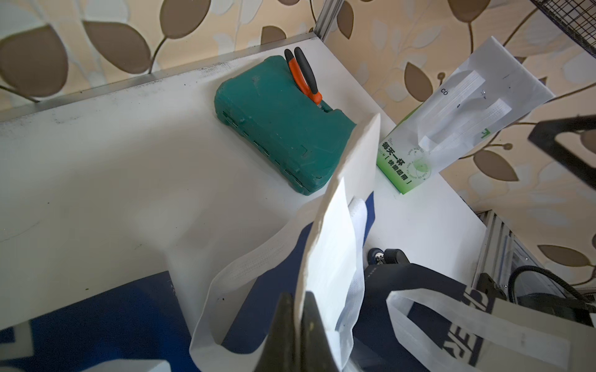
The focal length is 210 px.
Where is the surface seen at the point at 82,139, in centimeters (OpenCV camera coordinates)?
(-30.5, -6.1, 29.4)

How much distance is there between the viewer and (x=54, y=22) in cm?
26.1

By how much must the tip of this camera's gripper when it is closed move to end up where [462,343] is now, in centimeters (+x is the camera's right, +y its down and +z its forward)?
(16.1, 9.4, 10.7)

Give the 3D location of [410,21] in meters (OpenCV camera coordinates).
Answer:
(0.286, -0.389, 0.524)

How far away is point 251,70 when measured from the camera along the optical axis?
38.8 centimetres

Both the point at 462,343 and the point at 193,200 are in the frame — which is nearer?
the point at 462,343

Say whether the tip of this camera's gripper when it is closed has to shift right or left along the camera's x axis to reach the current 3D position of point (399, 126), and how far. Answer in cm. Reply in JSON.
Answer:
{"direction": "right", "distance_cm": 20.5}

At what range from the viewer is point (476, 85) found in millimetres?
336

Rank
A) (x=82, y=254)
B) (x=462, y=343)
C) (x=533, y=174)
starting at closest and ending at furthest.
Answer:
(x=462, y=343) → (x=82, y=254) → (x=533, y=174)

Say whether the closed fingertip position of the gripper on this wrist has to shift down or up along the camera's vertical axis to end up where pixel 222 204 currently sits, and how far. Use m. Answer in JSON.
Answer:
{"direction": "up", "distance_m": 0.023}

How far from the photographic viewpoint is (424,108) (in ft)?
1.24

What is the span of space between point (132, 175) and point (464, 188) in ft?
2.65

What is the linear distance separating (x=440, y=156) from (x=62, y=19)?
1.984 feet

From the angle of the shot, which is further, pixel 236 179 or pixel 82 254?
pixel 236 179

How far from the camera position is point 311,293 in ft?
0.29

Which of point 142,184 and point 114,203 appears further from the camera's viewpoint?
point 142,184

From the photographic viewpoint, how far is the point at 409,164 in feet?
1.43

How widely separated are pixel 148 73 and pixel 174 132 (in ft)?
0.45

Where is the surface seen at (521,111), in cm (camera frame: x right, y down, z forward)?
(34.1, -10.6, 31.6)

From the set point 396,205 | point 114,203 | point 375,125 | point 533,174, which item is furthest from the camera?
point 533,174

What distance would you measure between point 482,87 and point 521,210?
1.419ft

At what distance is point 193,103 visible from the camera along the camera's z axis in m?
0.38

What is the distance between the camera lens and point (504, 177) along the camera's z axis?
21.63 inches

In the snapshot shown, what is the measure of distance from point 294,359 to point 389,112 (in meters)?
0.72

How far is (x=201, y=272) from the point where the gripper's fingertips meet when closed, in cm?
23.7

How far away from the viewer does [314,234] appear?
92 millimetres

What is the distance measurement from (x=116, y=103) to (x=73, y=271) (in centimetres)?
23.7
